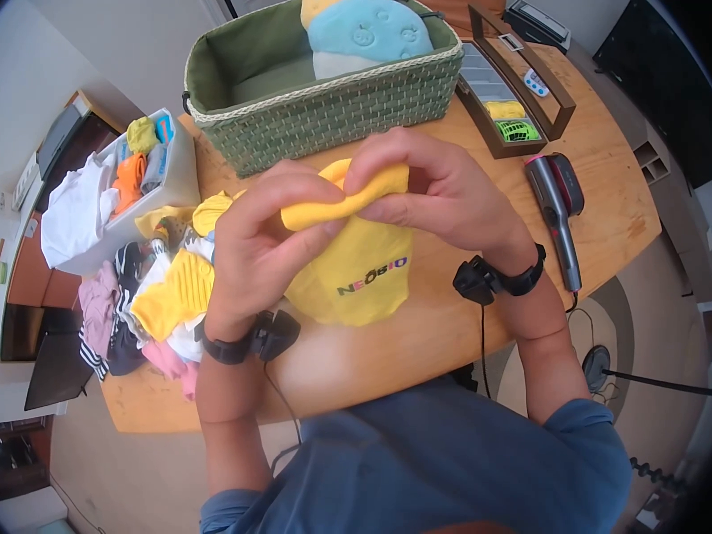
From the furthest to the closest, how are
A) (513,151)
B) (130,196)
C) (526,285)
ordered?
(513,151)
(130,196)
(526,285)

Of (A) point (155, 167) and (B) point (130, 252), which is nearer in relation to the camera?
(A) point (155, 167)

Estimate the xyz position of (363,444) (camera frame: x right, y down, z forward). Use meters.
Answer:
(0.012, 0.198, 0.261)

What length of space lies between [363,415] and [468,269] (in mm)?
248

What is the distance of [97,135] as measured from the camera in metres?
0.624

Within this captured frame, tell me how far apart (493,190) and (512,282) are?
0.120 metres

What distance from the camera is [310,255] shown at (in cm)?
16.8

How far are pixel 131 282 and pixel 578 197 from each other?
786 mm

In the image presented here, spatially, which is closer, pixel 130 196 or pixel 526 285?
pixel 526 285

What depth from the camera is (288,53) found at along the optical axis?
0.446 metres

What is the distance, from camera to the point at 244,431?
0.955ft

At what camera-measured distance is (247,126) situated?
0.313 metres

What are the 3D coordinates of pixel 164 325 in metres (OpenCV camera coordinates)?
(-0.269, 0.084, 0.313)

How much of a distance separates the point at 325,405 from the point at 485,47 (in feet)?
2.628

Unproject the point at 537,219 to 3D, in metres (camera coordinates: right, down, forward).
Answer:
(0.338, -0.088, 0.421)

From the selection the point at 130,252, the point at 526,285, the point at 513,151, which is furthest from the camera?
the point at 513,151

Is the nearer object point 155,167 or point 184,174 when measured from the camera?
point 155,167

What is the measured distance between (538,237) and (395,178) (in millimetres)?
416

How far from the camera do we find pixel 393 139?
0.132m

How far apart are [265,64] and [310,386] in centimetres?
63.2

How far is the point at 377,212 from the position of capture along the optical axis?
165 mm

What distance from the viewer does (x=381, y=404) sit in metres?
0.377

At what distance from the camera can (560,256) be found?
0.389 metres
